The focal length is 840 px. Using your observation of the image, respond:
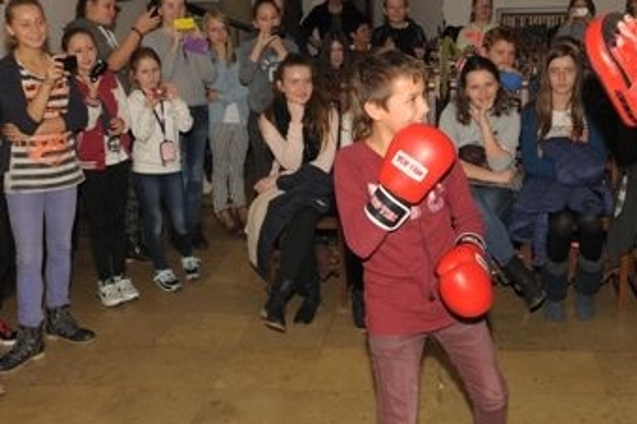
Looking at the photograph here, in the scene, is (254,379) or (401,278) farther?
(254,379)

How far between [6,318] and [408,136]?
3.49m

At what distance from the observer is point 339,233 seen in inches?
191

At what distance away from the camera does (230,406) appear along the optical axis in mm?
3868

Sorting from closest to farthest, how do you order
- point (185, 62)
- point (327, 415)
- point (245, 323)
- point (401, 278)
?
point (401, 278) → point (327, 415) → point (245, 323) → point (185, 62)

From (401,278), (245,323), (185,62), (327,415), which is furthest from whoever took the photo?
(185,62)

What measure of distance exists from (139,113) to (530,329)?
2.63 metres

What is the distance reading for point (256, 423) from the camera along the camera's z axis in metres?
3.70

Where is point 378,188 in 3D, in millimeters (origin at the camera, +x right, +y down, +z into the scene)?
(172, -67, 2380)

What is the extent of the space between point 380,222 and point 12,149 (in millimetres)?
2494

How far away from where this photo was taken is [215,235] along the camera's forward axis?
6.53m

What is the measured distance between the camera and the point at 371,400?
12.6ft

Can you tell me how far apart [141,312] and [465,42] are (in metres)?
3.88

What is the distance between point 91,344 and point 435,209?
104 inches

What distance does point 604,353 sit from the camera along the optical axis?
420 cm

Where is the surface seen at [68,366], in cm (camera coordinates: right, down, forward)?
(-125, 78, 436)

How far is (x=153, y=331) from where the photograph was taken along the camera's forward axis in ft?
15.7

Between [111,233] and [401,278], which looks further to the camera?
[111,233]

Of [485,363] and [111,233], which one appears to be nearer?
[485,363]

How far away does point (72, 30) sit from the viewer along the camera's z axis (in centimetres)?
508

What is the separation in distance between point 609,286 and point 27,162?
11.2 ft

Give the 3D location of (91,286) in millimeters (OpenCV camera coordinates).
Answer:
(-1461, 474, 5546)

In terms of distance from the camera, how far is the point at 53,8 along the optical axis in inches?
272
